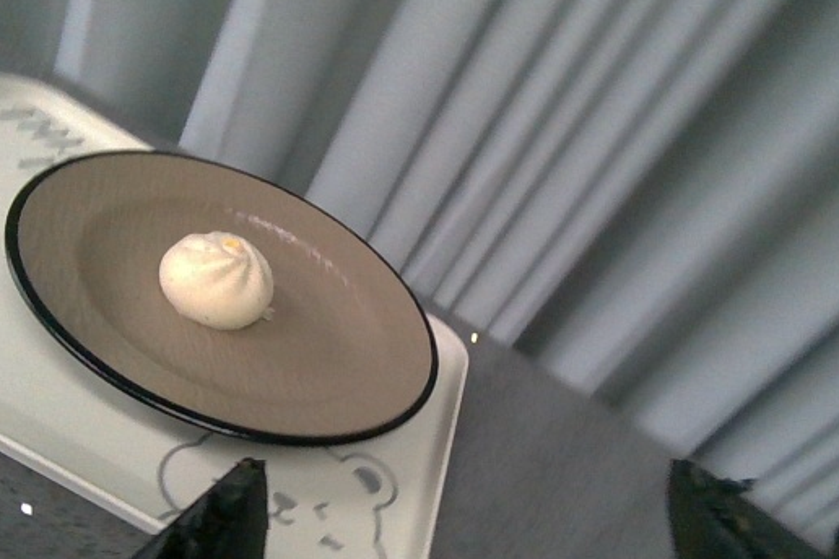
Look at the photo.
Q1. Hooking the cream-white pleated bun and towing it leftward across the picture would take it which way, toward the centre or away from the centre?
A1. Away from the centre

Q2. Which direction in the picture, right or left, would the cream-white pleated bun travel if it were pushed directly toward the gripper?
A2. Right

